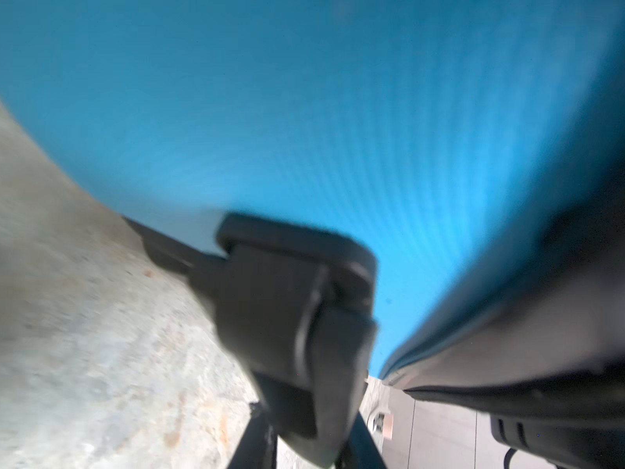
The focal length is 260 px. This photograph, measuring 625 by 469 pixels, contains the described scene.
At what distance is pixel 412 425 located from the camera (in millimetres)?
602

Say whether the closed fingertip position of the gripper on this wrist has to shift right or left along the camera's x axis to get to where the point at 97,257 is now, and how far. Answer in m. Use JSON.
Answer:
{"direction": "left", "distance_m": 0.094}

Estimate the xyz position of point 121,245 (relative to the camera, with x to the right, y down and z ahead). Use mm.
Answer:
(-94, 5, 125)

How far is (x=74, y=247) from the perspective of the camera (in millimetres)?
109

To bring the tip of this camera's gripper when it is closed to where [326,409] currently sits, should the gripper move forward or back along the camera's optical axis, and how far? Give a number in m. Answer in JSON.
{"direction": "back", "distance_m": 0.042}

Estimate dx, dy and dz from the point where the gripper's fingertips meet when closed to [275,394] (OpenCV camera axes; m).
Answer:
(-0.003, -0.025, -0.038)

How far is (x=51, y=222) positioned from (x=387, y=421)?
0.55m

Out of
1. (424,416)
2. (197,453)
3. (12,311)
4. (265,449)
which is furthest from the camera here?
(424,416)

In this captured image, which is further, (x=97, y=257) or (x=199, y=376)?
(x=199, y=376)

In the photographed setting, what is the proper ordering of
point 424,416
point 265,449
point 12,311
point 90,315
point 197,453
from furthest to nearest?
point 424,416, point 197,453, point 90,315, point 12,311, point 265,449

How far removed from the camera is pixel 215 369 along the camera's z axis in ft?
0.57

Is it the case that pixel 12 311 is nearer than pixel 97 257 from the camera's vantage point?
Yes

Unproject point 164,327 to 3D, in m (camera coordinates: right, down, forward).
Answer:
(-0.084, 0.050, 0.143)

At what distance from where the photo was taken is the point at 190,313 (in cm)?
15.7

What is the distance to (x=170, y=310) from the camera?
0.15 m

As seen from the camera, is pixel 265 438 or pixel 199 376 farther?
pixel 199 376

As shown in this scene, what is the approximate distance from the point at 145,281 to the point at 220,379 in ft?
0.28

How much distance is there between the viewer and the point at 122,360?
12.5cm

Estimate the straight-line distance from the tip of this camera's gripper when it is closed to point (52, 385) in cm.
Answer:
10.5

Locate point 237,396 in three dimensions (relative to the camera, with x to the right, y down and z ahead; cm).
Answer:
(-5.7, 11.5, 19.1)

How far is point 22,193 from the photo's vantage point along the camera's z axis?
0.315ft

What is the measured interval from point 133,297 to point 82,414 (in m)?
0.05

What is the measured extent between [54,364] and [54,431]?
0.03 metres

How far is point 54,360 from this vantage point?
102 millimetres

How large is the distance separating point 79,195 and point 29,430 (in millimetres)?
91

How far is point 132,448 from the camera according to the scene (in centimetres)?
12.7

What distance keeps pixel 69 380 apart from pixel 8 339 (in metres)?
0.03
